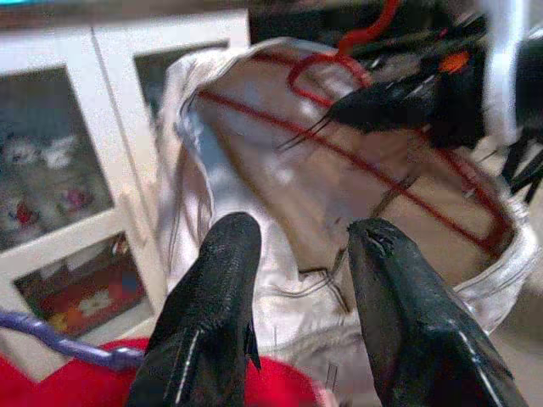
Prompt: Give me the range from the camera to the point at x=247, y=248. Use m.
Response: 0.081 m

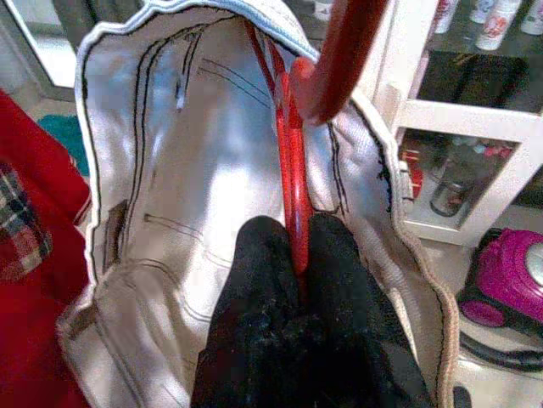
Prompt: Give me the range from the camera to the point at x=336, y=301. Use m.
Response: 0.064 m

